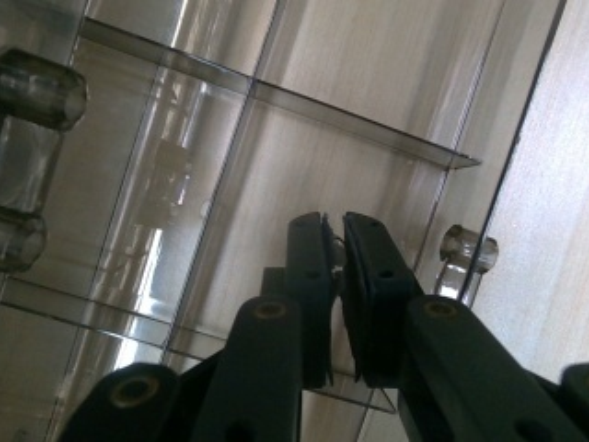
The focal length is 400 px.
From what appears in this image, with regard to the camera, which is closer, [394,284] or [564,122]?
[394,284]

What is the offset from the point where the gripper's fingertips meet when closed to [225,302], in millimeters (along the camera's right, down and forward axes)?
(-30, 17, 7)

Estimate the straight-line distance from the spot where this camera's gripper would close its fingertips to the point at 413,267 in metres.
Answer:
0.031

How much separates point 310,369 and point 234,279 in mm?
49

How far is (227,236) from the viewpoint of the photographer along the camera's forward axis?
0.392ft

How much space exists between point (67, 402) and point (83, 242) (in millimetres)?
48

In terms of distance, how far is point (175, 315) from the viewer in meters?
0.119

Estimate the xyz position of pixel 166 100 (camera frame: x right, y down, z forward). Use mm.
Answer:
(-37, -35, 115)

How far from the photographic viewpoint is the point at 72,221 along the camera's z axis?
114 millimetres

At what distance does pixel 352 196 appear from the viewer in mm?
122

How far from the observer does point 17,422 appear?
4.58 inches

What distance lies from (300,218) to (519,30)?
9.2cm

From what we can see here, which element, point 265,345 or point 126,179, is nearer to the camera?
point 265,345

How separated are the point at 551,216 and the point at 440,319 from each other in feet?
0.282

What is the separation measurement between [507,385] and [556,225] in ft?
0.316

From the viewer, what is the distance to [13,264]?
0.219 feet

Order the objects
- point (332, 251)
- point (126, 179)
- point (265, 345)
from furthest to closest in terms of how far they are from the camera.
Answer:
1. point (126, 179)
2. point (332, 251)
3. point (265, 345)

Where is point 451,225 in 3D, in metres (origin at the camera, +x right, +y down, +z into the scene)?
(0.045, 0.001, 0.114)

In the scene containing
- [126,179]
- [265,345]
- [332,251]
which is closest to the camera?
[265,345]

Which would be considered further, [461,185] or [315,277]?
[461,185]

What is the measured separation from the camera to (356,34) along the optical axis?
0.120 metres

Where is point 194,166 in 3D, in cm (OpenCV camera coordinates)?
(-2.9, -1.6, 11.7)

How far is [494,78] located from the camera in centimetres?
12.5

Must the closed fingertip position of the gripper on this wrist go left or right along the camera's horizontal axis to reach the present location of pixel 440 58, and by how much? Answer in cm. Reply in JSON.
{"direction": "right", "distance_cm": 3.5}

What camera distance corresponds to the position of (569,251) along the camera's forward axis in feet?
0.424

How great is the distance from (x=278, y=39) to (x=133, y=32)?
0.041 metres

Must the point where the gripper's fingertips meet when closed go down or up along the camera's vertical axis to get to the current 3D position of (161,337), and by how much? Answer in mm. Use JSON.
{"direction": "down", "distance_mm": 27}
